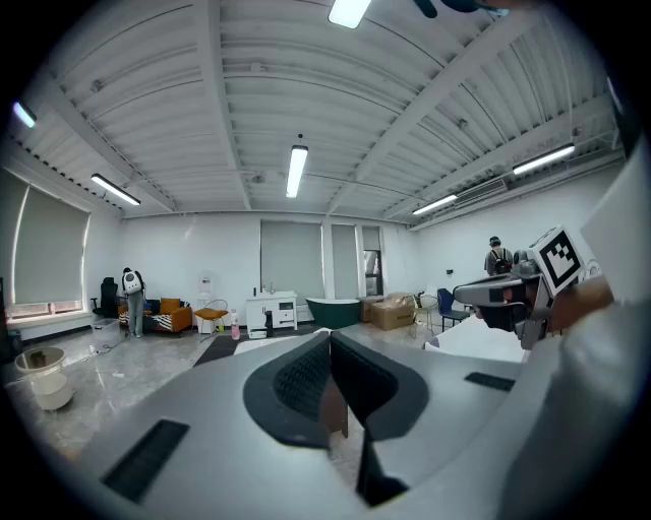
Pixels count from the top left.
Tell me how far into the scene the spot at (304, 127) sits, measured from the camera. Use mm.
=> 1439 millimeters or so.
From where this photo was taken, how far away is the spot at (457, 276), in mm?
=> 3335 millimeters or so.
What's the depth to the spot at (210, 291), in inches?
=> Maybe 108.5 inches.
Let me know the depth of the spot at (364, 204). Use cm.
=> The camera is 362.1 centimeters from the spot at (364, 204).
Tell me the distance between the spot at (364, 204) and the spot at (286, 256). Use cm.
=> They're about 229.7 centimeters apart.
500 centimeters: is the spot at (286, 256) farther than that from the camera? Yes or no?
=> no
